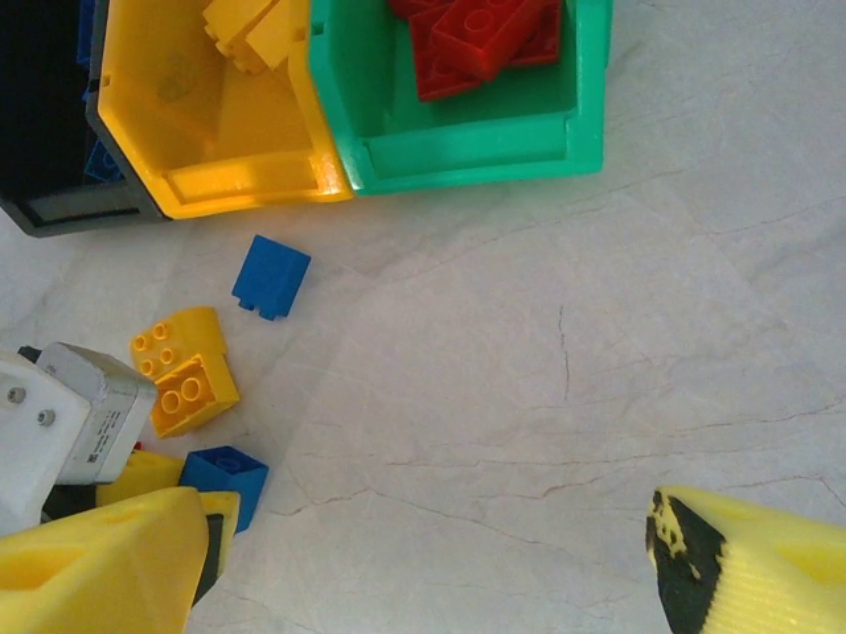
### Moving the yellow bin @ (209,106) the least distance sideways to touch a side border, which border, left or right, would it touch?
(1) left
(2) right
1

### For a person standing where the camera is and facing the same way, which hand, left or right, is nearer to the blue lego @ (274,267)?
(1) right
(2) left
2

